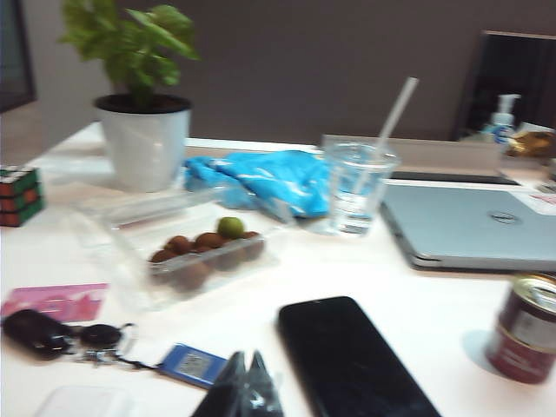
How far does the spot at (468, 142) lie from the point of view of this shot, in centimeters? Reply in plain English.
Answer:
The z-distance from the camera to the spot at (468, 142) is 81 cm.
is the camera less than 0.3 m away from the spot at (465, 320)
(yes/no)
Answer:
No.
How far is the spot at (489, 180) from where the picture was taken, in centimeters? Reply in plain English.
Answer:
Seen from the camera, the spot at (489, 180) lies at a depth of 77 cm.
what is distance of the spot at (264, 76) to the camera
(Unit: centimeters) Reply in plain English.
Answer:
Relative to the camera, the spot at (264, 76) sits at a depth of 77 cm.
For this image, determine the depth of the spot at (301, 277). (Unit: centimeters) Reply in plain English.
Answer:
Along the camera's viewing axis, the spot at (301, 277) is 43 cm out.
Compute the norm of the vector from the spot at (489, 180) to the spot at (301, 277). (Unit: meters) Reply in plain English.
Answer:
A string stretched from the spot at (489, 180) to the spot at (301, 277) would measure 0.53 m.
